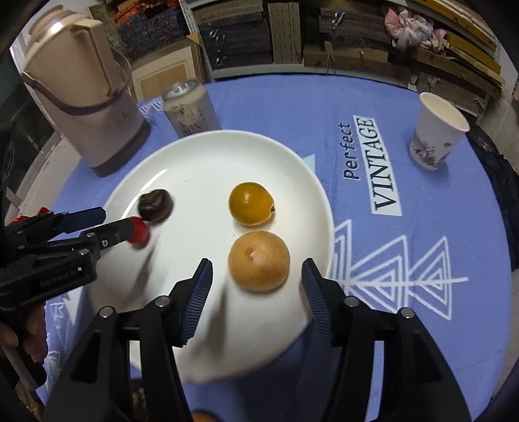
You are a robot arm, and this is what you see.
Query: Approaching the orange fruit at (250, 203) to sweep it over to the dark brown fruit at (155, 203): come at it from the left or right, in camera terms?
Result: Right.
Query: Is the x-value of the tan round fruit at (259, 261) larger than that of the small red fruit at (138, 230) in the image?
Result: Yes.
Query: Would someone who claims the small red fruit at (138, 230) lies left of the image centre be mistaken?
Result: No.
